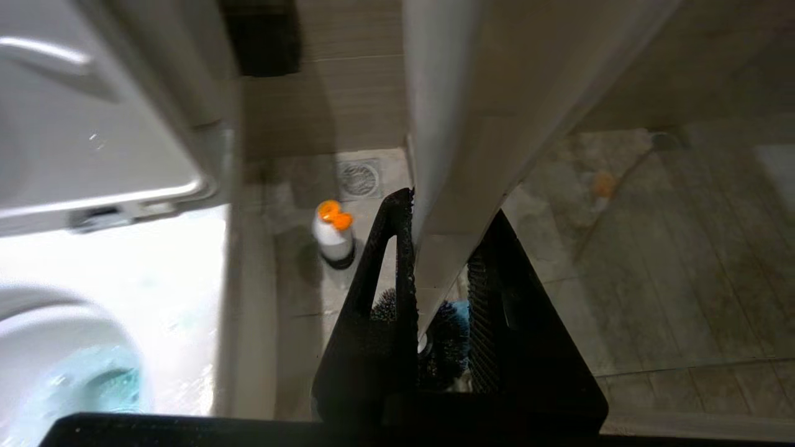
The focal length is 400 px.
Q1. What width must the gripper clear to close on the cleaner at (332, 222)?
Options: 9.5 cm | 5.7 cm
A1. 5.7 cm

Q2. From this vantage point, how far off is the cleaner at (332, 222)?
Options: 27.2 cm | 57.9 cm
A2. 57.9 cm

